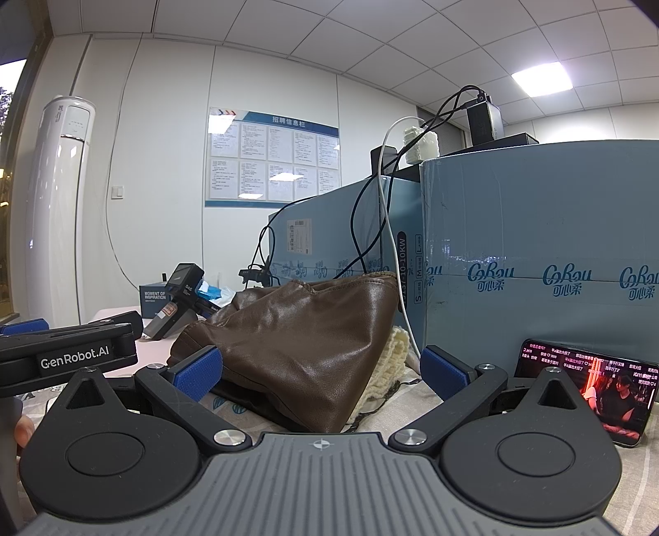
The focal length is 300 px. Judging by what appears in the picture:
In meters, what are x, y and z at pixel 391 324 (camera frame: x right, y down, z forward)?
(0.072, 0.049, 0.300)

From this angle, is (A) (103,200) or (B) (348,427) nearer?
(B) (348,427)

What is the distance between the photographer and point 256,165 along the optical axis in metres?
2.193

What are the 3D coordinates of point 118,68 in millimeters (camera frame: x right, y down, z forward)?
(-1482, -1523, 1509)

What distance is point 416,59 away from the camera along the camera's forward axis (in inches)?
85.32

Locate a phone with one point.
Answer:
(589, 388)

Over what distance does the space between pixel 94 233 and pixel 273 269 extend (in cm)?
158.5

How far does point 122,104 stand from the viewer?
1591 mm

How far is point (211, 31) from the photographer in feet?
5.588

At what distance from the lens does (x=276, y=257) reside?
2.485 ft

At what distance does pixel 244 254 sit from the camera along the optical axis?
2182 mm

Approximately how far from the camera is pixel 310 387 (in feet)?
0.768

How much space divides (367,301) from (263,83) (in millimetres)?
2489

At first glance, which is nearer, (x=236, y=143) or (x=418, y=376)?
(x=418, y=376)

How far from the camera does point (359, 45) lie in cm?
203.1

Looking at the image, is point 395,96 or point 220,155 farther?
point 395,96

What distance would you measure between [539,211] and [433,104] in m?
3.573

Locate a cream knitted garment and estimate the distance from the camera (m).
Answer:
(391, 363), 0.310 m

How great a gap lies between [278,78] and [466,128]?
2678 millimetres
